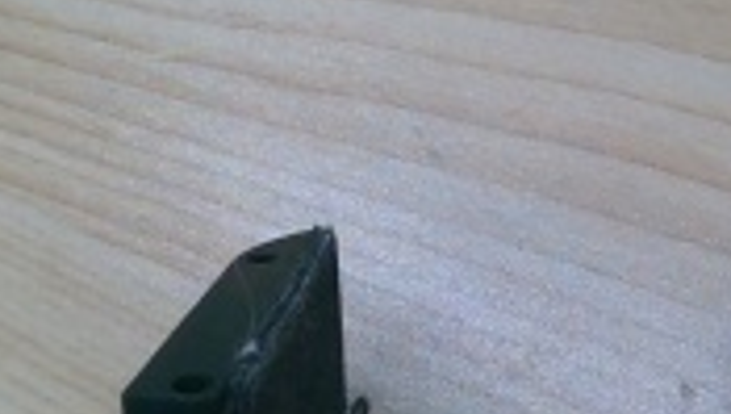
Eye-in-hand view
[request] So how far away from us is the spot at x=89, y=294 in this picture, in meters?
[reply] 0.123
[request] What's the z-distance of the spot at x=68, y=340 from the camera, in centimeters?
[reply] 12.0
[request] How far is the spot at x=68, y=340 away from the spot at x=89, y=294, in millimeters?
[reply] 7
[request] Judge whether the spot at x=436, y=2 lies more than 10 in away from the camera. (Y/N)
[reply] N
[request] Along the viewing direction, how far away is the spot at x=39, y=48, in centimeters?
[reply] 14.7
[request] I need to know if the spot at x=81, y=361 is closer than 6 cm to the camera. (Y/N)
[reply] N
